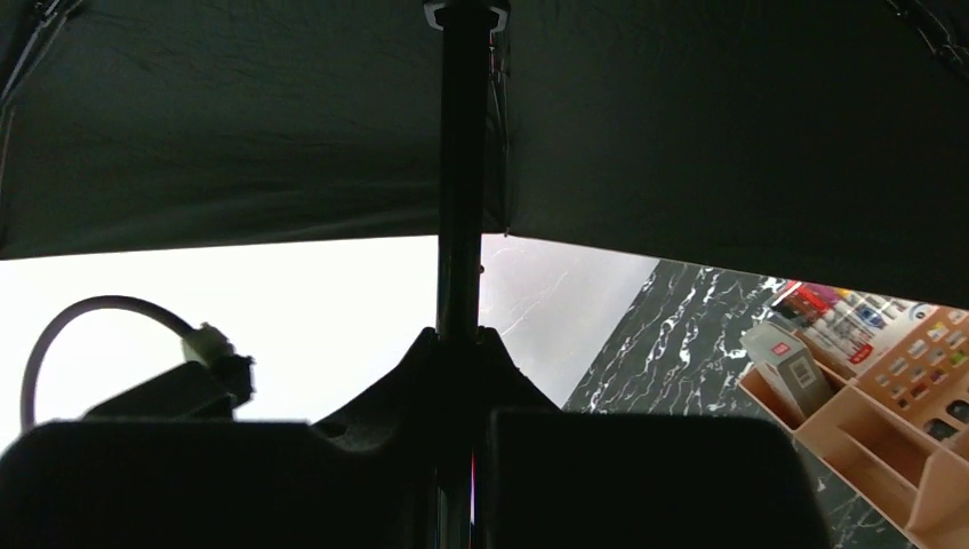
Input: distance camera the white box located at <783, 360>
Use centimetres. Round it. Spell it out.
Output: forty-three centimetres
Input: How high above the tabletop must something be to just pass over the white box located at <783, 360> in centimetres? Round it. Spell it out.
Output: thirteen centimetres
